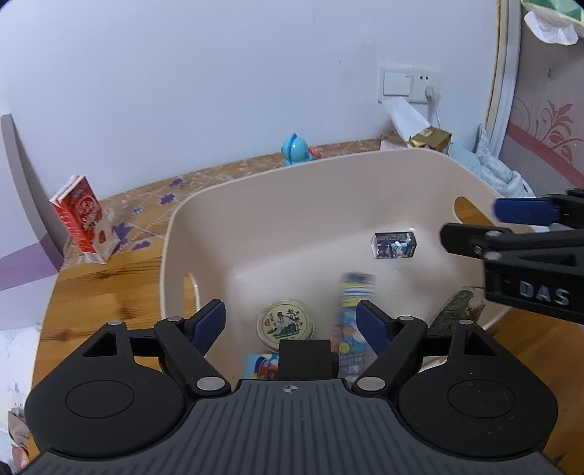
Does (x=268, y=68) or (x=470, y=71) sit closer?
(x=268, y=68)

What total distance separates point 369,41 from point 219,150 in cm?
37.4

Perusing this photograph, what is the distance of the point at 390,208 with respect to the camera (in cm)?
31.8

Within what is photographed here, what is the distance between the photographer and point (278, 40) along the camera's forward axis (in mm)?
385

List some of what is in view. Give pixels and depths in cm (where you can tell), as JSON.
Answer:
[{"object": "red carton", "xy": [82, 219], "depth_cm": 29.3}, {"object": "round tin", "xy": [285, 323], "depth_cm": 23.9}, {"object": "black box", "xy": [306, 360]}, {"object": "beige plastic bin", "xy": [263, 205], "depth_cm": 26.7}, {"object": "small dark box", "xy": [394, 246], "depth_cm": 29.6}, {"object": "dark green packet", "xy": [458, 309]}]

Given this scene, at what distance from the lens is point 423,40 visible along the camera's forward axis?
16.33 inches

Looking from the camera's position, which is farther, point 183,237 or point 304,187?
point 304,187

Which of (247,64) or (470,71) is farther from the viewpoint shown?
(470,71)

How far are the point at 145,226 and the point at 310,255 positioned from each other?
27.7 cm

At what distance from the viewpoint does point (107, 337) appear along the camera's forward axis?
77mm

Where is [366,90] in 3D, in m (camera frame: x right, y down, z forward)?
(0.152, -0.307, 0.484)

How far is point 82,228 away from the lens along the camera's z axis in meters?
0.293

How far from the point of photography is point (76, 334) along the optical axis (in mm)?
256

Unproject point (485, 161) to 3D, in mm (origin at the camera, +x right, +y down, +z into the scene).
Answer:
(488, -199, 540)

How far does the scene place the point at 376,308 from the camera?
12.9 centimetres

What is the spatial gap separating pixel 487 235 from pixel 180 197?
0.453 m

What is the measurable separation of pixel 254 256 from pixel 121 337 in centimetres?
23.1

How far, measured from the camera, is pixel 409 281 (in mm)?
285
